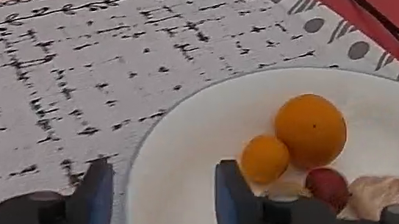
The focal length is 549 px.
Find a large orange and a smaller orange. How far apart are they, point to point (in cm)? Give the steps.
Large orange: at (309, 130), depth ≈ 25.6 cm
Smaller orange: at (264, 159), depth ≈ 25.2 cm
Offset across the image ≈ 2.6 cm
Depth offset = 25.6 - 25.2 = 0.4 cm
Total distance = √(offset across the image² + depth offset²) = √(2.6² + 0.4²) = 2.6 cm
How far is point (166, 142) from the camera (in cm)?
25.0
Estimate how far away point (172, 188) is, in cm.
23.7
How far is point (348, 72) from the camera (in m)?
0.301
